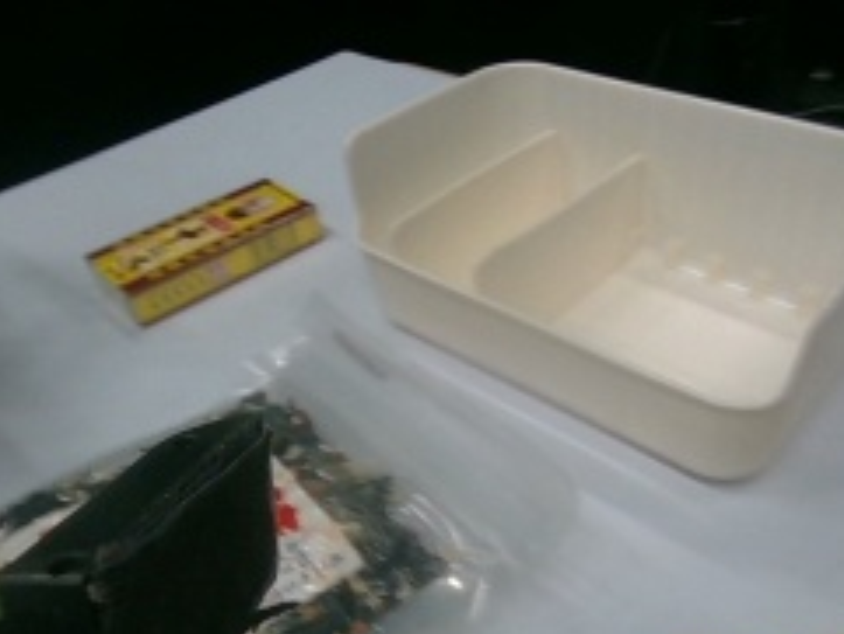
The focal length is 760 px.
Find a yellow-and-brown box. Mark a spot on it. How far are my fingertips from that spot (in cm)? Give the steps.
Where the fingertips would meet: at (573, 463), depth ≈ 11.2 cm
Yellow-and-brown box: at (176, 260), depth ≈ 41.6 cm
Forward = object depth - fingertip depth = 41.6 - 11.2 = 30.4 cm
Right of the fingertips ≈ -19.3 cm
Down from the fingertips ≈ -9.3 cm
Straight-line distance = sqrt(forward^2 + right^2 + down^2) = sqrt(30.4^2 + (-19.3)^2 + (-9.3)^2) = 37.2 cm
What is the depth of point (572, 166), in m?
0.420
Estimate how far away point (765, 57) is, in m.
1.712
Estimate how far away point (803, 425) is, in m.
0.326
